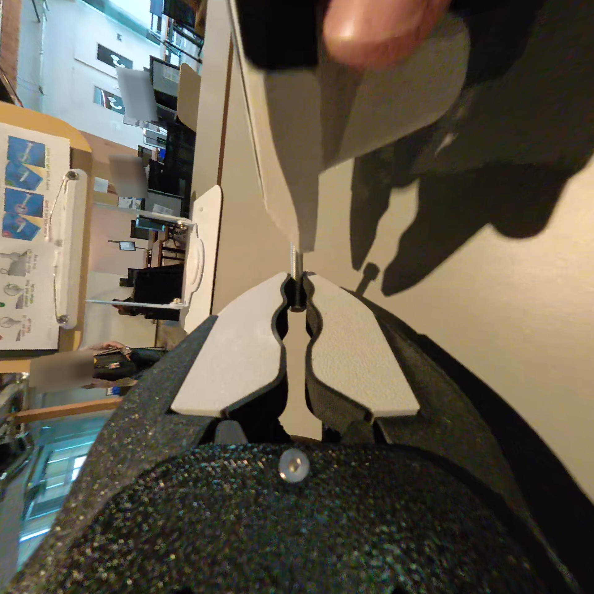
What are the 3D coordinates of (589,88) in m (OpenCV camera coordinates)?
(0.089, -0.064, 0.076)

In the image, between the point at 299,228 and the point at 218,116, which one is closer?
the point at 299,228

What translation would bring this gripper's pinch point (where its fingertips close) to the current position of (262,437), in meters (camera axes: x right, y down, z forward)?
(-0.023, 0.104, 0.023)

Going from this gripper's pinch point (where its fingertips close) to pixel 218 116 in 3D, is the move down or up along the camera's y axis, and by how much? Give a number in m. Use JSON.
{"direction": "up", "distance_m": 0.259}

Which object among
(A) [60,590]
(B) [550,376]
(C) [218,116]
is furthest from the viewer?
(C) [218,116]

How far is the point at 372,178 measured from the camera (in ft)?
0.46

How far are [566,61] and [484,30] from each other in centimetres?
3.8

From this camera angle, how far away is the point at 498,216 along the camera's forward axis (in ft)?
0.30

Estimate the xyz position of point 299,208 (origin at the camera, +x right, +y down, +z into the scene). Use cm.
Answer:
(0.1, -2.8, 7.9)

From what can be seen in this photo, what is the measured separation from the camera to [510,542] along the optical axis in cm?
4.2

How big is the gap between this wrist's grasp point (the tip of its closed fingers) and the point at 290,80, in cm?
9.7

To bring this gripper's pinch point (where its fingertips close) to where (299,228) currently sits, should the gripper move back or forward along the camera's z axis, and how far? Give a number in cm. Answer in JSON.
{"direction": "back", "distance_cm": 5.9}

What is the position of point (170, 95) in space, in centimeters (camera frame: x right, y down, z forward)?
(-101.9, -162.1, 200.5)

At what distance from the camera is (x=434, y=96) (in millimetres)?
68

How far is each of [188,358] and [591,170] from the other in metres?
0.14

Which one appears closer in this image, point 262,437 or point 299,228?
point 299,228

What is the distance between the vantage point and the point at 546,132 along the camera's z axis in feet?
0.27

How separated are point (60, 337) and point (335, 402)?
43.8 cm

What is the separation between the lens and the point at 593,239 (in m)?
0.07

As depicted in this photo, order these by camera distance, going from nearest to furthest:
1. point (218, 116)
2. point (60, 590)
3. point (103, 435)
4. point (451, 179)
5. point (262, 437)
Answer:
point (60, 590)
point (103, 435)
point (451, 179)
point (262, 437)
point (218, 116)

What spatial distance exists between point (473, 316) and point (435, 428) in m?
0.06

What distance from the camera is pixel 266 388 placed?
0.07m

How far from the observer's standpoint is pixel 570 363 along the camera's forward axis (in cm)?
7.5

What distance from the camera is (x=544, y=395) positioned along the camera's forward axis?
7.9 centimetres

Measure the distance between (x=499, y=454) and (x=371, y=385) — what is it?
3.0cm

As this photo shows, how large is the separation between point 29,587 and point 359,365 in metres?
0.08

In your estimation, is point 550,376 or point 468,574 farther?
point 550,376
